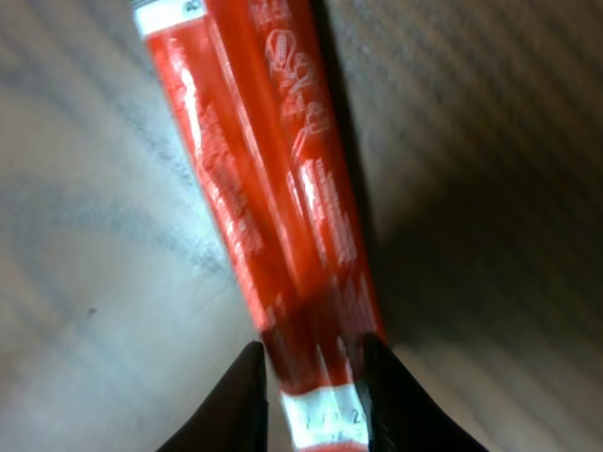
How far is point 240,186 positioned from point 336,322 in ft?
0.114

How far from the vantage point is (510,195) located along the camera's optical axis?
7.8 cm

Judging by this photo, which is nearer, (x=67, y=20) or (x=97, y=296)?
(x=67, y=20)

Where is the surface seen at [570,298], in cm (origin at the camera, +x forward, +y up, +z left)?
(8.4, -1.5, -5.6)

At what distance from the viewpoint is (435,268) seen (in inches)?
3.48

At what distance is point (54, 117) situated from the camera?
9.5 centimetres

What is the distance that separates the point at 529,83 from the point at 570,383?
2.76 inches

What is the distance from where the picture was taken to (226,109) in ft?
0.249

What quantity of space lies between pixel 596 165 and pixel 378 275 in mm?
46

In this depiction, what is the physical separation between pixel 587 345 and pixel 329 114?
0.246 feet

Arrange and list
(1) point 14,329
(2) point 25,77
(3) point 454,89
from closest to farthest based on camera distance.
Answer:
1. (3) point 454,89
2. (2) point 25,77
3. (1) point 14,329

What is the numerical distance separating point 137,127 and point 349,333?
0.214ft

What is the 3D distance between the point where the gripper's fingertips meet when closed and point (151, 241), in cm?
5.0

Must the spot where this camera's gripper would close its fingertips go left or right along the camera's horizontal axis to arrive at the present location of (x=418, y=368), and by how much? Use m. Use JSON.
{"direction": "right", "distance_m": 0.029}

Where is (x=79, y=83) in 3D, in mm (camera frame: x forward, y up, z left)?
(89, 31, 49)

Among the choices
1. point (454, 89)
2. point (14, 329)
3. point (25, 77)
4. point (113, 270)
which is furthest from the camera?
point (14, 329)

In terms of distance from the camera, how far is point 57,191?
0.105 m

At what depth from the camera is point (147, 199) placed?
0.099 metres

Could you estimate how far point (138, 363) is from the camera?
12.9cm

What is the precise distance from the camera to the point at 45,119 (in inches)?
3.77

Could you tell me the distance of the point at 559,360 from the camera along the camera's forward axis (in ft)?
0.300

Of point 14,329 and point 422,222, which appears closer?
point 422,222

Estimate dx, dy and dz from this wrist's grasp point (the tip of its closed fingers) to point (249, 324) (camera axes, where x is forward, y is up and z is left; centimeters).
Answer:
(1.5, 0.8, 1.4)

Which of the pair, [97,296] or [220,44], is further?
[97,296]

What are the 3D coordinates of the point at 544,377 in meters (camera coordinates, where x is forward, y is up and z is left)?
(0.094, -0.035, -0.057)

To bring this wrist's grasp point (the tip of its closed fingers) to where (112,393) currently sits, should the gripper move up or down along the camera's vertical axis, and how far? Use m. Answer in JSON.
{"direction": "down", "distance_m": 0.024}
